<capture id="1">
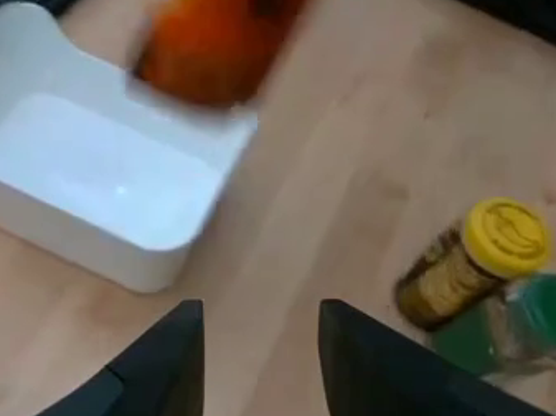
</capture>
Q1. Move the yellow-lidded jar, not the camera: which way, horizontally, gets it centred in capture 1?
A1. Left

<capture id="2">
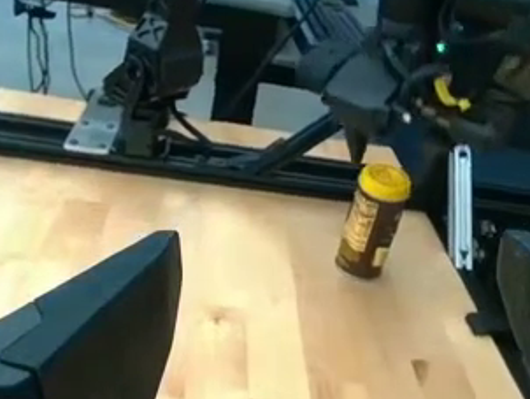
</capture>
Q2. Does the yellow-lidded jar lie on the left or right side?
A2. Right

